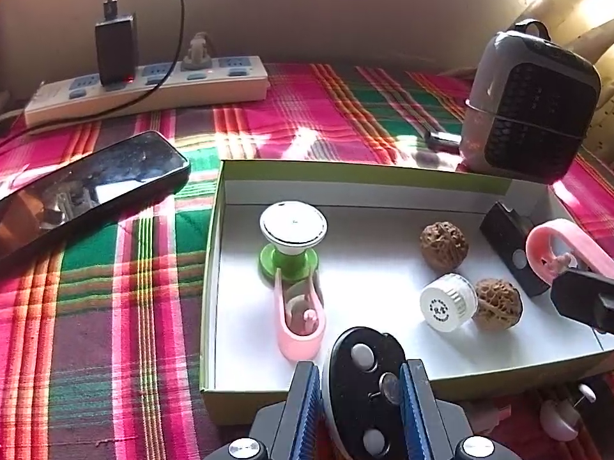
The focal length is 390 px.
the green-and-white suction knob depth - 18.8 cm
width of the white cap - 3.0 cm
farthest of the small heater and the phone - the small heater
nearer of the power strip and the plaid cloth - the plaid cloth
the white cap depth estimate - 19.5 cm
